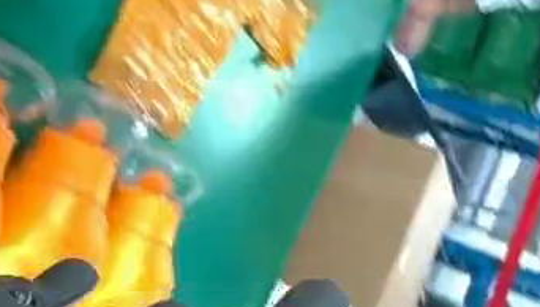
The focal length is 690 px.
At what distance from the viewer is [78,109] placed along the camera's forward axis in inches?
15.36

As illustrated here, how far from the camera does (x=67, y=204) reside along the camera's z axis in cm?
36.9

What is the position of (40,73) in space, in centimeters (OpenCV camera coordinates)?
(-11.2, -3.9, 32.3)

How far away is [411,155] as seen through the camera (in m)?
0.858

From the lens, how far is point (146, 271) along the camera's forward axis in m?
0.444

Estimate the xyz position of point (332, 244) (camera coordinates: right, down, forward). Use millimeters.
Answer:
(73, 110, 850)

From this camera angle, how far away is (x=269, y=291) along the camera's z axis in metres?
0.831

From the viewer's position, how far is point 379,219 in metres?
0.844

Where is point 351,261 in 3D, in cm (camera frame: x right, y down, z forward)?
(9.4, 12.9, 83.6)

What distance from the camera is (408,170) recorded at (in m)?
0.853

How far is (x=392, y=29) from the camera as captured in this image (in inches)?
34.67

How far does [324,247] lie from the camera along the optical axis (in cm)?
85.0
